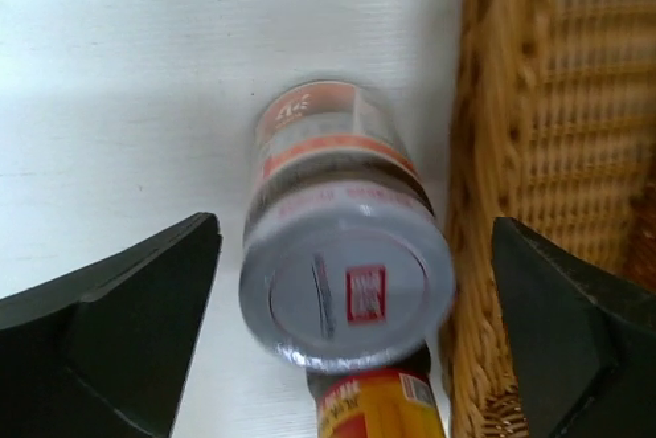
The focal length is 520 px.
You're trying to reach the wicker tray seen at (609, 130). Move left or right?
Right.

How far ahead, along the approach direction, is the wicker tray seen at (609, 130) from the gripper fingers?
82 mm.

